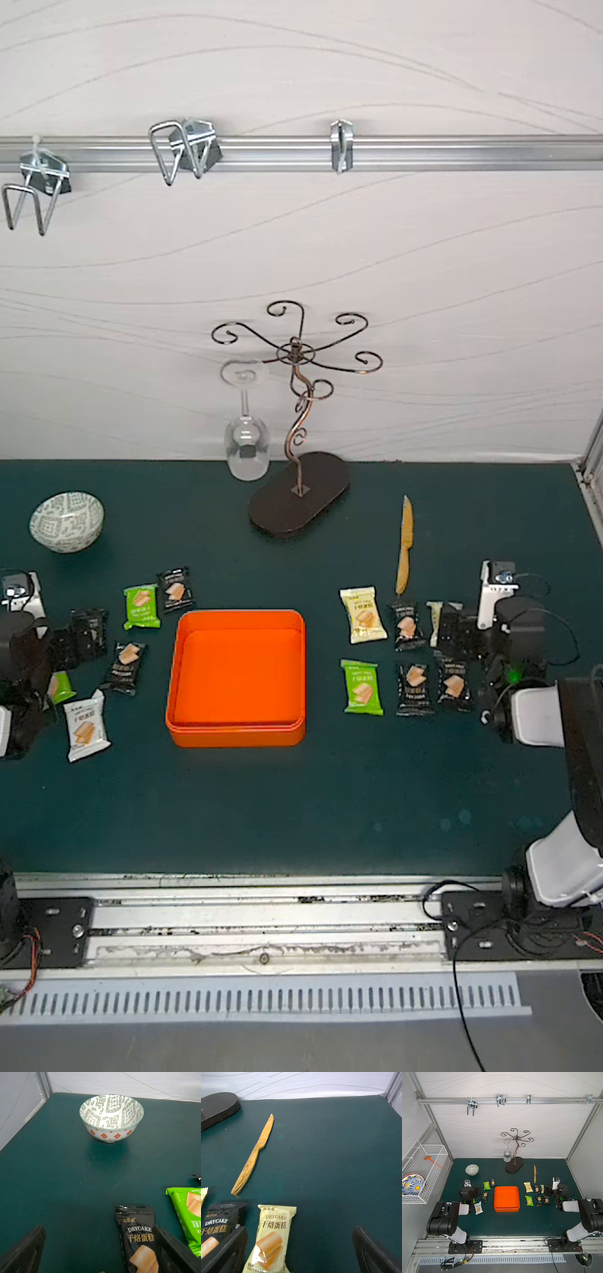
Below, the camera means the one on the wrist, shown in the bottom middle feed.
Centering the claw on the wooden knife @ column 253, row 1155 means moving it 9 cm to the left and 1 cm up.
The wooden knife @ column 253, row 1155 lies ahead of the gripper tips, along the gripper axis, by 15 cm.
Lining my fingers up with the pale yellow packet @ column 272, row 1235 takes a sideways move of 3 cm to the left.
